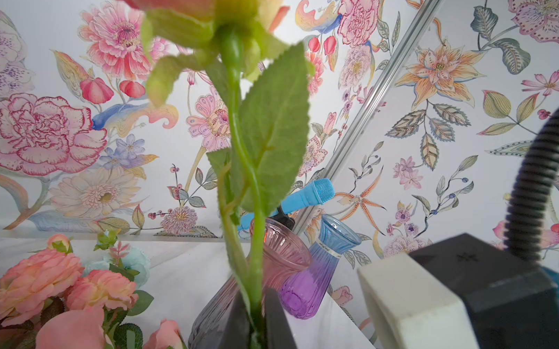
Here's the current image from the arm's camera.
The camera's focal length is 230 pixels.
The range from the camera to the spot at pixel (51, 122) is 33.0 cm.
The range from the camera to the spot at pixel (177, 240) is 56.1 cm.
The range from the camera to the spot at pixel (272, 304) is 8.2 cm.
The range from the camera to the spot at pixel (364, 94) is 81.6 cm.
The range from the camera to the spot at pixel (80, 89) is 33.6 cm.
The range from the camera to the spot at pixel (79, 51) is 31.6 cm.
